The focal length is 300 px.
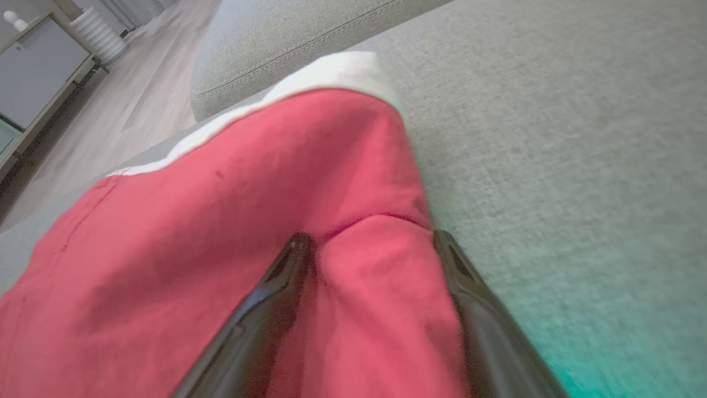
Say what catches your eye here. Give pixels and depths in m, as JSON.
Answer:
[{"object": "red cloth", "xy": [219, 217], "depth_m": 0.091}]

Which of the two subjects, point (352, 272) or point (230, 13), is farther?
point (230, 13)

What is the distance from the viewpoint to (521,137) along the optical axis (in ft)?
0.364

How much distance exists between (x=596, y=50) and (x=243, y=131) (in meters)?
0.148

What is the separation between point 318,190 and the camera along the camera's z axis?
99mm

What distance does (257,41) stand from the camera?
1.289ft

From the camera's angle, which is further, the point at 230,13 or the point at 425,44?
the point at 230,13

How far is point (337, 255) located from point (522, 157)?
7.4 centimetres

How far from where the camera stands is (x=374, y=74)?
0.366 feet

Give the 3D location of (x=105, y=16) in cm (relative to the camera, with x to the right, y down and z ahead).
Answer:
(-228.3, -168.1, 285.4)

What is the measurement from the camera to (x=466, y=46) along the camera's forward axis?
16.5cm

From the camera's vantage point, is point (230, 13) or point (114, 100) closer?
point (230, 13)

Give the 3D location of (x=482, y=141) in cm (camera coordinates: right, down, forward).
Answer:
(5.0, -2.2, 11.7)

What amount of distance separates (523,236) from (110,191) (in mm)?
168

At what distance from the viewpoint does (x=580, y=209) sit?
87mm

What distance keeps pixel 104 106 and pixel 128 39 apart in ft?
4.658

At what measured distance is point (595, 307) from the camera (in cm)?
7.1

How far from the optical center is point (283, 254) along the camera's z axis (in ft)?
0.308
